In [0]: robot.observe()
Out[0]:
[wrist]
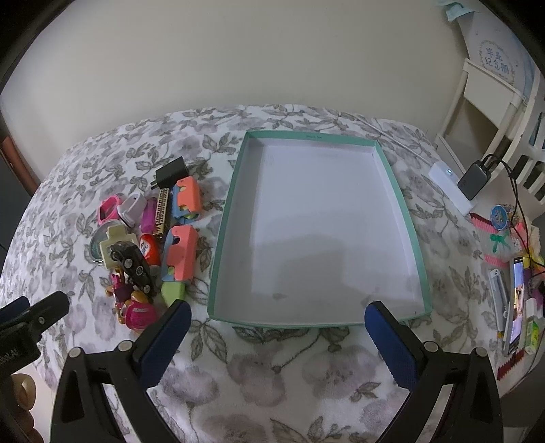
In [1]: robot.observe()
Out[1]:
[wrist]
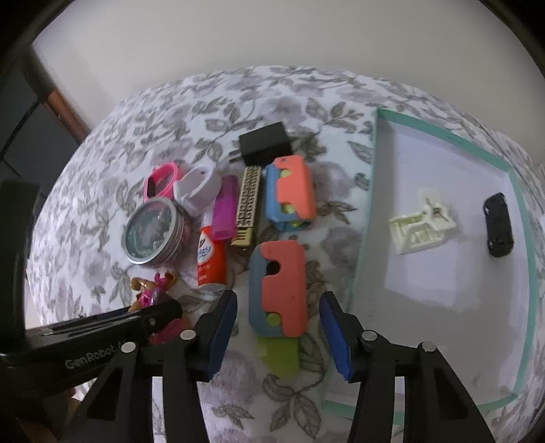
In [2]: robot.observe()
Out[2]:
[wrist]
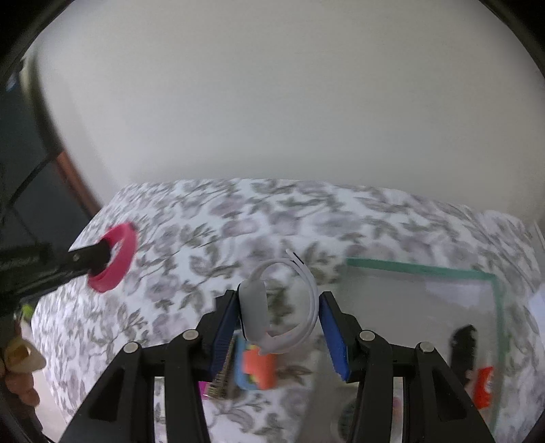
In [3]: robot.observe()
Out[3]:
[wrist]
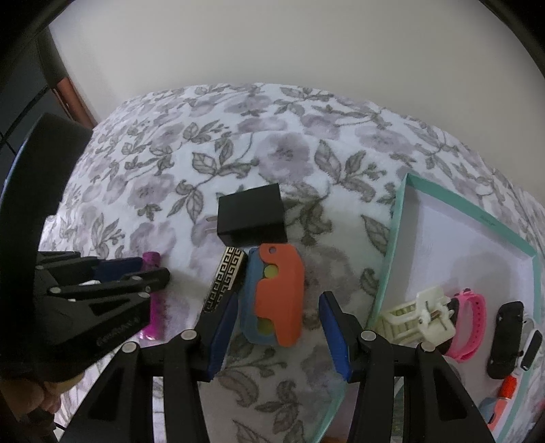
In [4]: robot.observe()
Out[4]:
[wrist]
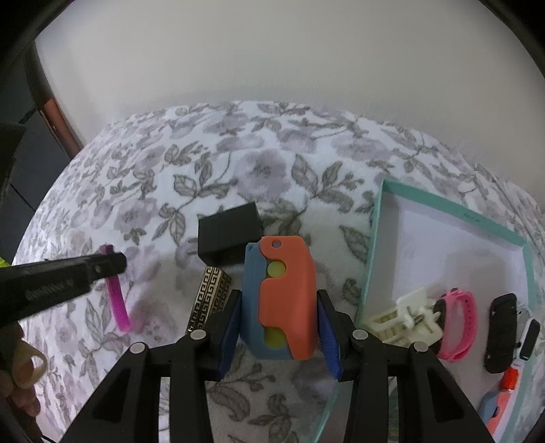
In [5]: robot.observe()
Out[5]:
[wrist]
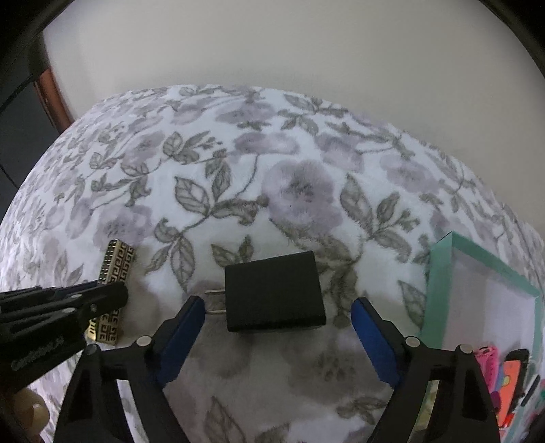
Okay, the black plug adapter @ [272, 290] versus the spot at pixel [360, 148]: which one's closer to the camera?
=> black plug adapter @ [272, 290]
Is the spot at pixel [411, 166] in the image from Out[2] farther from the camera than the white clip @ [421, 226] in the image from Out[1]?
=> Yes.
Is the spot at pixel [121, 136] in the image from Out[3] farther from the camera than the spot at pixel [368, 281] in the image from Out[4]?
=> Yes.
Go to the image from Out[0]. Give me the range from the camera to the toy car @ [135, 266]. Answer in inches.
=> 7.0
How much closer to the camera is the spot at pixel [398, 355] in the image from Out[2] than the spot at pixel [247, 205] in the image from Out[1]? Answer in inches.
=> 4.3
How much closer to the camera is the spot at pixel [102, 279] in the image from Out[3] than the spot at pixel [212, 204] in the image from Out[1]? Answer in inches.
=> 2.4
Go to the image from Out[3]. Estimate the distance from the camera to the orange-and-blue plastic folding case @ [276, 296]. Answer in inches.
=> 5.2
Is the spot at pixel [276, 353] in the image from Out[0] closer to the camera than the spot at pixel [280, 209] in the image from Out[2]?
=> Yes.
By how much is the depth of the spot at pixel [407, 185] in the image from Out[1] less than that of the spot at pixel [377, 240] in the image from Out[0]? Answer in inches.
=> 2.7
